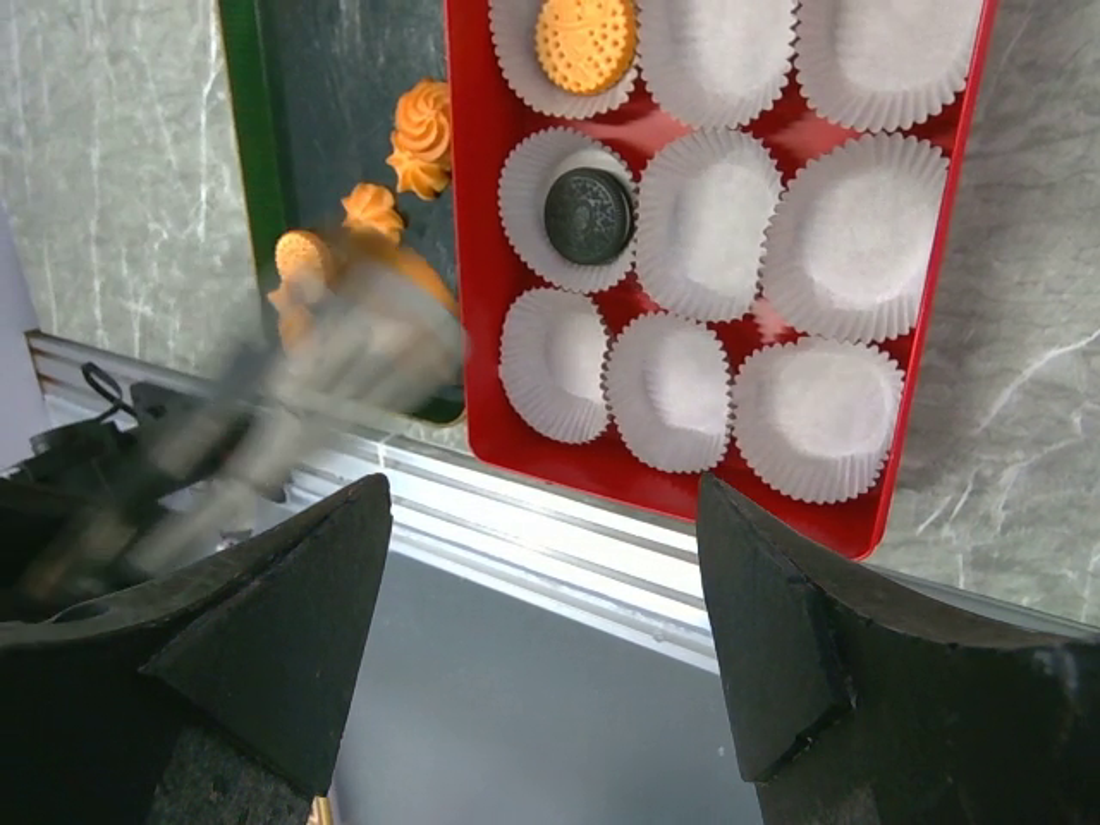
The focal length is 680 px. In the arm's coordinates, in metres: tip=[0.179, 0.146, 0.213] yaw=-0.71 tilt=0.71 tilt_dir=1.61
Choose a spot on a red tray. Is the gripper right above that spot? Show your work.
Red tray: pixel (494, 121)
Where the gripper would land: (779, 310)
Gap right in the image ≈ -0.133 m
Gap up in the image ≈ 0.081 m
Image right, in the arm's axes = (cos(yaw), sin(yaw)) = (cos(-0.71), sin(-0.71)) = (0.758, -0.652)
Image up, in the arm's axes = (-sin(yaw), cos(yaw)) = (0.652, 0.758)
Move = gap right × image right + gap up × image up = -0.133 × (0.758, -0.652) + 0.081 × (0.652, 0.758) = (-0.048, 0.148) m
Goal = tip + move = (0.179, 0.146) + (-0.048, 0.148) = (0.131, 0.294) m
Distance to move = √((-0.048)² + 0.148²) = 0.156 m
Lined up (within 0.02 m)? 0.156 ≥ 0.02, so no
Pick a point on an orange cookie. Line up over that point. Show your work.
Orange cookie: pixel (586, 38)
Where the gripper would land: (779, 310)
Gap right in the image ≈ -0.093 m
Gap up in the image ≈ 0.115 m
Image right, in the arm's axes = (cos(yaw), sin(yaw)) = (cos(-0.71), sin(-0.71)) = (0.758, -0.652)
Image up, in the arm's axes = (-sin(yaw), cos(yaw)) = (0.652, 0.758)
Move = gap right × image right + gap up × image up = -0.093 × (0.758, -0.652) + 0.115 × (0.652, 0.758) = (0.004, 0.148) m
Goal = tip + move = (0.179, 0.146) + (0.004, 0.148) = (0.183, 0.294) m
Distance to move = √(0.004² + 0.148²) = 0.148 m
Lined up to begin with (within 0.02 m)? 0.148 ≥ 0.02, so no
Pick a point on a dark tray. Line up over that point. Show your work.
Dark tray: pixel (318, 69)
Where the gripper would land: (779, 310)
Gap right in the image ≈ -0.282 m
Gap up in the image ≈ 0.113 m
Image right, in the arm's axes = (cos(yaw), sin(yaw)) = (cos(-0.71), sin(-0.71)) = (0.758, -0.652)
Image up, in the arm's axes = (-sin(yaw), cos(yaw)) = (0.652, 0.758)
Move = gap right × image right + gap up × image up = -0.282 × (0.758, -0.652) + 0.113 × (0.652, 0.758) = (-0.140, 0.270) m
Goal = tip + move = (0.179, 0.146) + (-0.140, 0.270) = (0.039, 0.416) m
Distance to move = √((-0.140)² + 0.270²) = 0.304 m
Lined up to begin with (within 0.02 m)? 0.304 ≥ 0.02, so no
